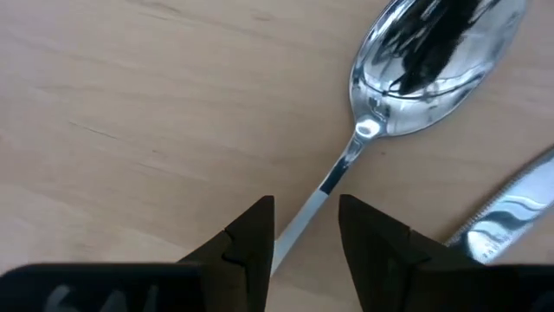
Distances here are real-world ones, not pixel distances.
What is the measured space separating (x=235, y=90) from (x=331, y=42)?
4.4 centimetres

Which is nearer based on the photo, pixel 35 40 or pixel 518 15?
pixel 518 15

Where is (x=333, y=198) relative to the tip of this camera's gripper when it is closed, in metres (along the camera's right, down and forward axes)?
(0.012, -0.002, 0.007)

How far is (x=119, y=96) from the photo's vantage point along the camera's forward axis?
125 mm

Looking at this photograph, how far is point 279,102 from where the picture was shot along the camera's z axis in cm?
11.6

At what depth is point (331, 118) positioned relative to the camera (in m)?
0.114

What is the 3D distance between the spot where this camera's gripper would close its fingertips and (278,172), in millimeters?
19

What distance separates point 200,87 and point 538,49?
0.431 ft

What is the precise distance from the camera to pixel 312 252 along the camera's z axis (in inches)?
4.69

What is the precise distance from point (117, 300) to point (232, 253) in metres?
0.028

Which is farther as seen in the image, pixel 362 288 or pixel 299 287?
pixel 299 287

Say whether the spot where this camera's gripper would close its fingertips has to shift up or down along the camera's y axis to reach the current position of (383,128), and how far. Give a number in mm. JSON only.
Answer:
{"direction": "up", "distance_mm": 29}

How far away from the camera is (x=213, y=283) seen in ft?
0.124

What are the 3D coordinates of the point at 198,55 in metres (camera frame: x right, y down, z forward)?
(-0.034, -0.044, 0.119)

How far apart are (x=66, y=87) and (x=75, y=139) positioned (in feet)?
0.078

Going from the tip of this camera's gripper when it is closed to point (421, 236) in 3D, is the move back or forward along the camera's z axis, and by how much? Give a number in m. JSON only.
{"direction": "back", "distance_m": 0.039}

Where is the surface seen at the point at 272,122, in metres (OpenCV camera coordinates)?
(-0.003, -0.015, 0.117)

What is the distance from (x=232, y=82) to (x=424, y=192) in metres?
0.091

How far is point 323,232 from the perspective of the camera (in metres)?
0.118

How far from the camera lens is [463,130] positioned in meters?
0.108

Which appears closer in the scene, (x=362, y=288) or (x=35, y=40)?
(x=362, y=288)

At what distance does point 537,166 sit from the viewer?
105 mm

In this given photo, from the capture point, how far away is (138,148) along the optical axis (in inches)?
4.94

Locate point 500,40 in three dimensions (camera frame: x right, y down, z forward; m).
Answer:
(0.073, -0.039, 0.091)

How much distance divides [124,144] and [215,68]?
54 mm
